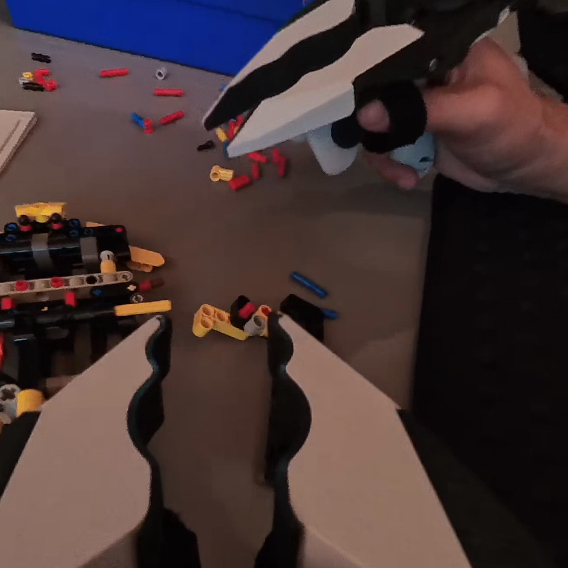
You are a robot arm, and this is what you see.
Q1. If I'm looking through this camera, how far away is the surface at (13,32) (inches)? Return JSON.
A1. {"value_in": 17.8}

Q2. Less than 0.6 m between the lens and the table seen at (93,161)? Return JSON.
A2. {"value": true}

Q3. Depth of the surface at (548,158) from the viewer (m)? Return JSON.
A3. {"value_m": 0.307}

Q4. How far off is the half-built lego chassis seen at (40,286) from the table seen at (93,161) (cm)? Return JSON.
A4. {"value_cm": 15.0}

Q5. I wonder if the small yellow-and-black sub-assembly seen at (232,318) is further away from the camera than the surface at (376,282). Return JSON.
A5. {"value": false}

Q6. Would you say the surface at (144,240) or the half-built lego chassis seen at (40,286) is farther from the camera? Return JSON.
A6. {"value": "surface at (144,240)"}

